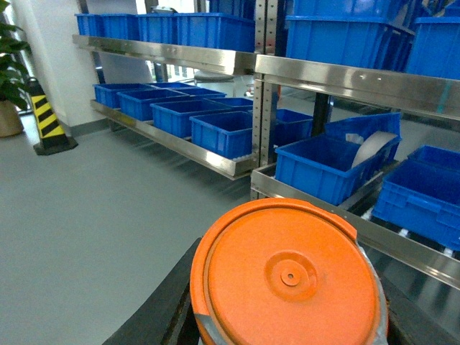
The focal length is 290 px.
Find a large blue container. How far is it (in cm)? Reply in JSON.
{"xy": [435, 55], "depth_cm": 82.1}
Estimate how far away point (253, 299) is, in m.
0.065
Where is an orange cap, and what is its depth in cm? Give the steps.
Location: (282, 274)
Opposite edges: (191, 272), (372, 272)
Apparent span = 372 - 191 = 181 px
Physical span ≈ 4.1 cm
Depth = focal length * physical span / apparent span = 290 * 4.1 / 181 = 6.6 cm
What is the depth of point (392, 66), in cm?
115.0
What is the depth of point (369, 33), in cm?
93.4
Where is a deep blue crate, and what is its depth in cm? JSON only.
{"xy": [208, 30], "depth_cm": 138.4}
